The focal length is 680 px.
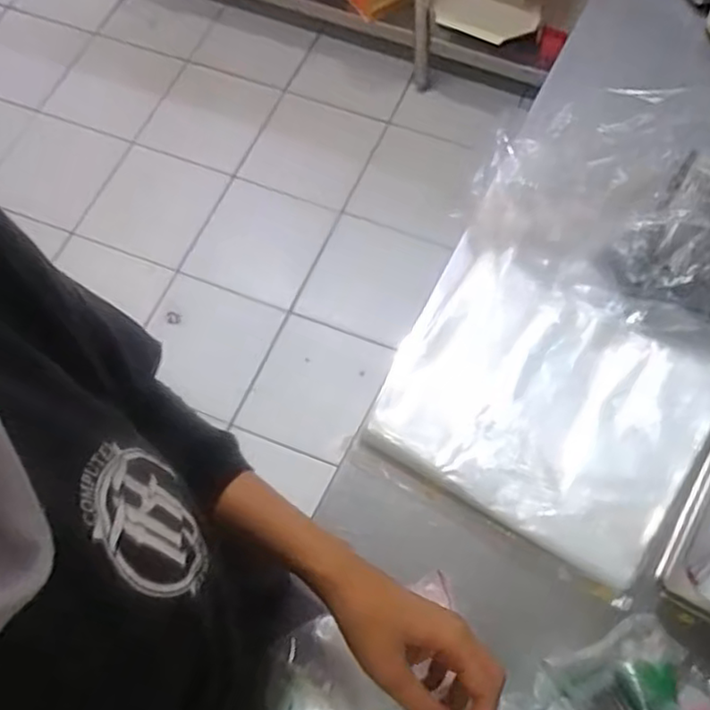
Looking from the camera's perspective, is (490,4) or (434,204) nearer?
(490,4)

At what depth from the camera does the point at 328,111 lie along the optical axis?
2048mm

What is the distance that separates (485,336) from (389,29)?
1553 millimetres

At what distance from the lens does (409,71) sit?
6.664 ft

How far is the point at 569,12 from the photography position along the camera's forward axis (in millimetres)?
1676

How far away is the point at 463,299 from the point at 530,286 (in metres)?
0.06

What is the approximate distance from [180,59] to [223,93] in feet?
0.60

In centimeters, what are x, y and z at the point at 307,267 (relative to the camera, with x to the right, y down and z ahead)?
(-12.4, -22.7, 183.3)

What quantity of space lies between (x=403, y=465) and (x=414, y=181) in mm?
1491

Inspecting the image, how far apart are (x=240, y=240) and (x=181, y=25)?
86.2 centimetres

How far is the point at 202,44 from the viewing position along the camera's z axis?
7.365 ft

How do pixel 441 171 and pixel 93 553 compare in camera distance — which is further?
pixel 441 171

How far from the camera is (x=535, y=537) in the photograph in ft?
1.75

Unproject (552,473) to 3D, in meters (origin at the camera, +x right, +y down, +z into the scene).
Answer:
(0.164, 0.098, 0.549)

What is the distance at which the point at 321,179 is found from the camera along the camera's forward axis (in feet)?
6.41

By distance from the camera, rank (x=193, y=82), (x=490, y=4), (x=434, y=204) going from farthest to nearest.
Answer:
(x=193, y=82) → (x=434, y=204) → (x=490, y=4)

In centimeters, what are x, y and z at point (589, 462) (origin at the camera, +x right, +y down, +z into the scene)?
(19.5, 8.9, 54.9)

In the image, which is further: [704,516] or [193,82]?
[193,82]

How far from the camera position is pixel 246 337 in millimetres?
1722

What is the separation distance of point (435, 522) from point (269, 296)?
127.1cm

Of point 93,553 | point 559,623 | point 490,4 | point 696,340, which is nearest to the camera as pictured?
point 93,553

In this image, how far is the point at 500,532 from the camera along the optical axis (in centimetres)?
54.5

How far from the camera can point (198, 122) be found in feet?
6.64
